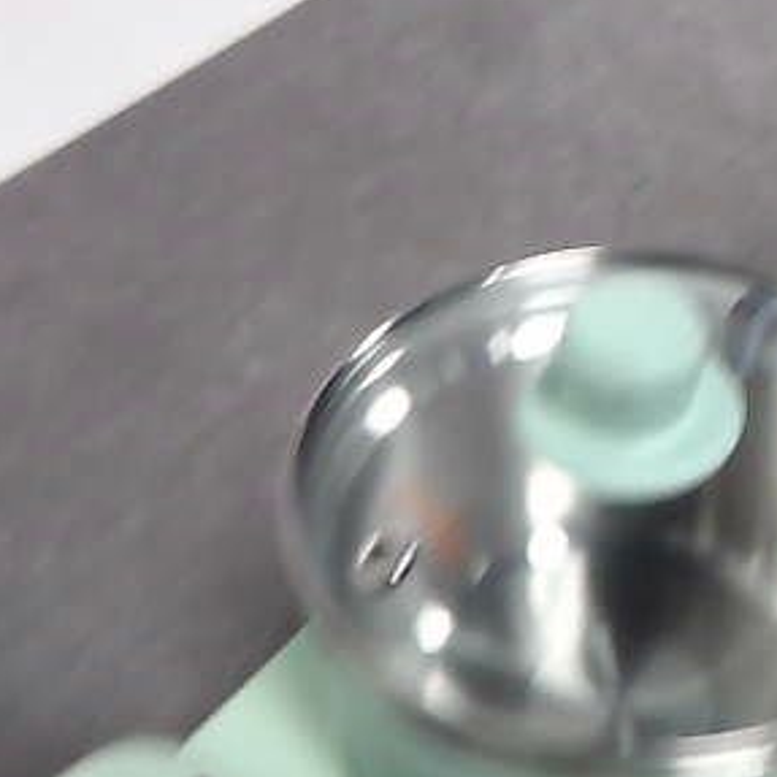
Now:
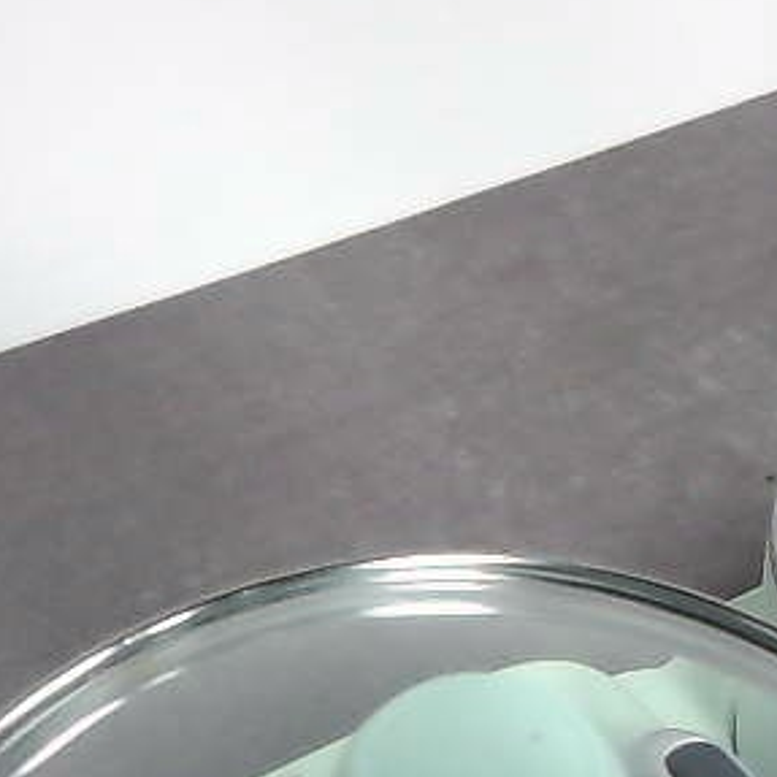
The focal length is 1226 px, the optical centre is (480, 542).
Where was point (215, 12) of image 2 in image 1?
out of view
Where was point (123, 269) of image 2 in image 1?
out of view
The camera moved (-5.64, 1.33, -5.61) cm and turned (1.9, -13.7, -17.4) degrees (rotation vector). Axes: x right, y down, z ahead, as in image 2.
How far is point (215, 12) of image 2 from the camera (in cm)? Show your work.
Match in image 1: out of view, so can't triangulate
Depth by eye ≈ 59.1 cm
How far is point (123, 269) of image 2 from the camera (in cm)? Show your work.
Match in image 1: out of view, so can't triangulate
Depth by eye ≈ 64.8 cm
